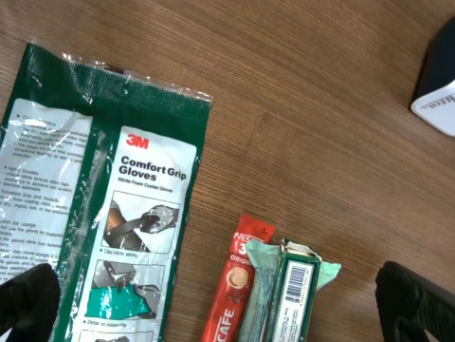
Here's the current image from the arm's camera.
<question>left or right of the gripper, the green packet @ <98, 153>?
A. right
B. left</question>
<answer>B</answer>
<question>How far in the gripper's pointing direction does the green packet @ <98, 153> lie beyond the fingertips?
A. 5.0 in
B. 2.6 in</question>
<answer>A</answer>
